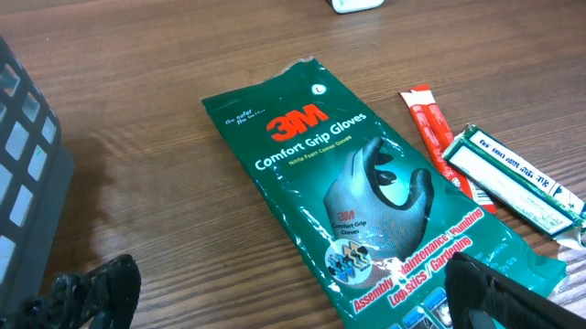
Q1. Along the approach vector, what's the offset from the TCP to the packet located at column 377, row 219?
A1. 106 millimeters.

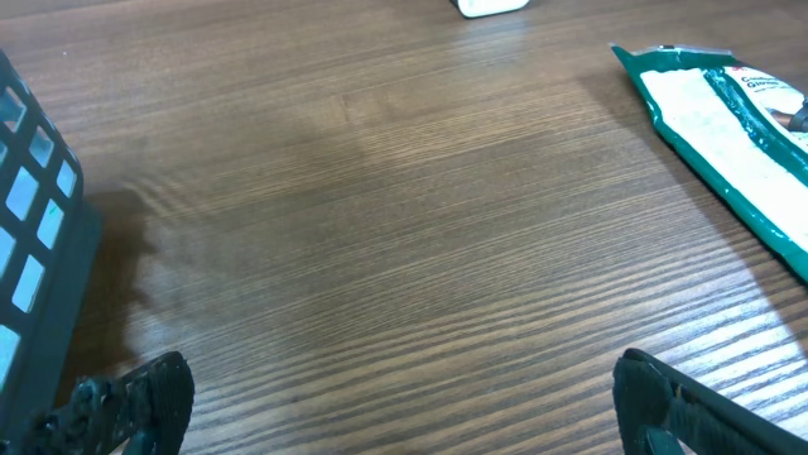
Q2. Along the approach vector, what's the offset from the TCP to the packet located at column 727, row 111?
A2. 243 millimeters.

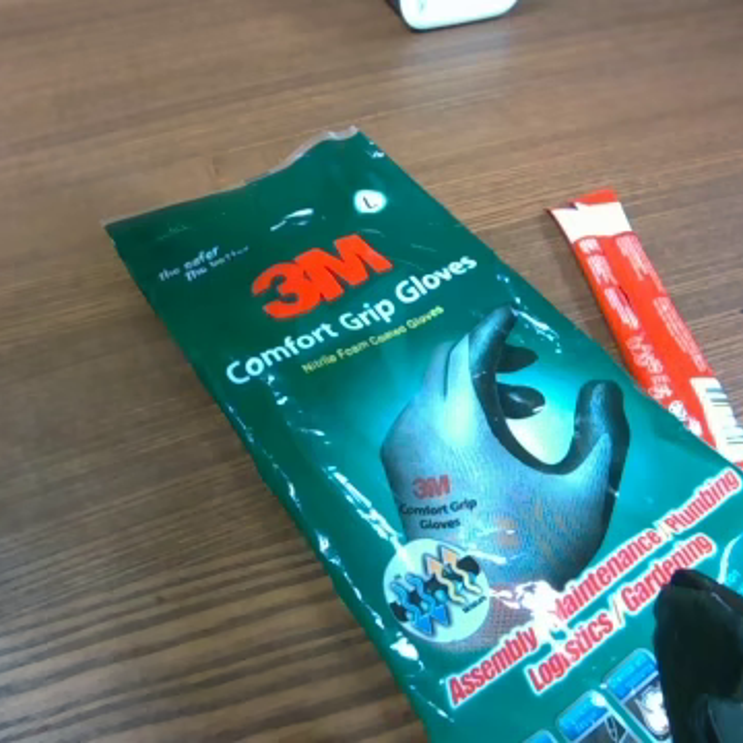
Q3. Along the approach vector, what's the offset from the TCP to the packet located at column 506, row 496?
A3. 106 millimeters.

